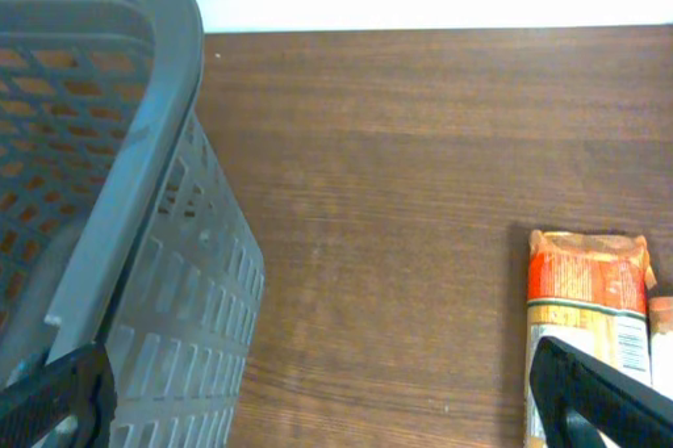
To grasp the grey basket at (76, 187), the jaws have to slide left.
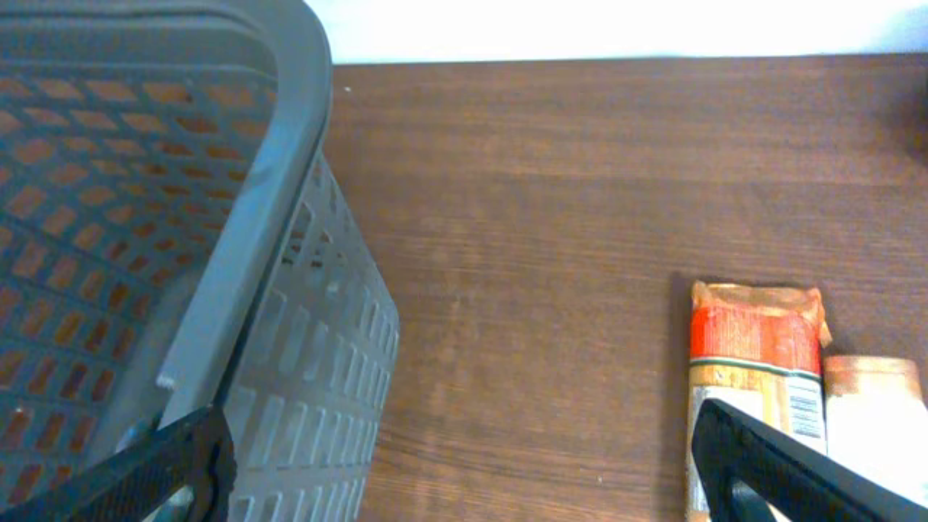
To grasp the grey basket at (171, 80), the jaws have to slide left.
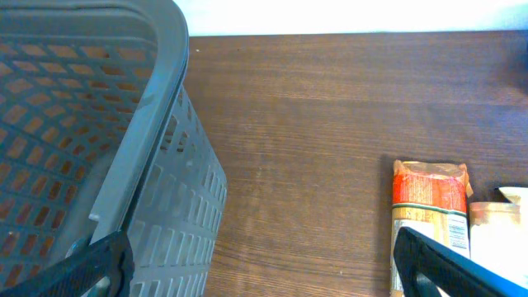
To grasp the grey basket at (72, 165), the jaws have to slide left.
